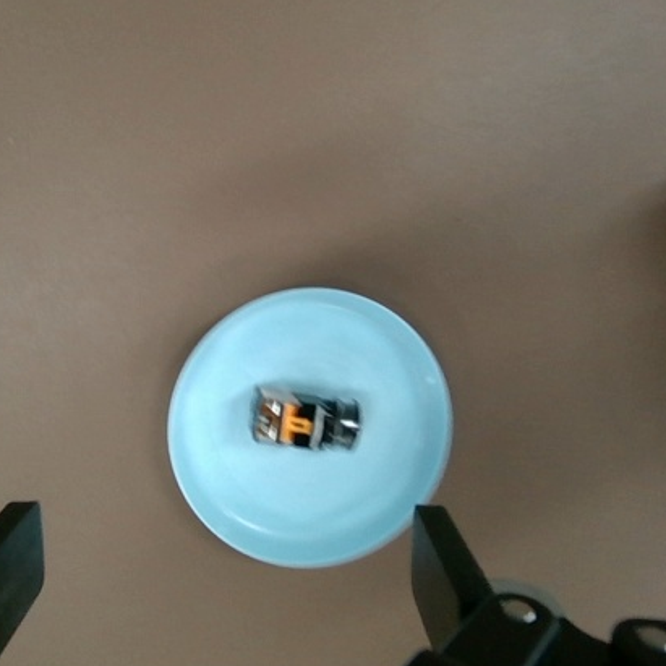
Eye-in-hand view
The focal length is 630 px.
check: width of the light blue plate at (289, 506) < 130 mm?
no
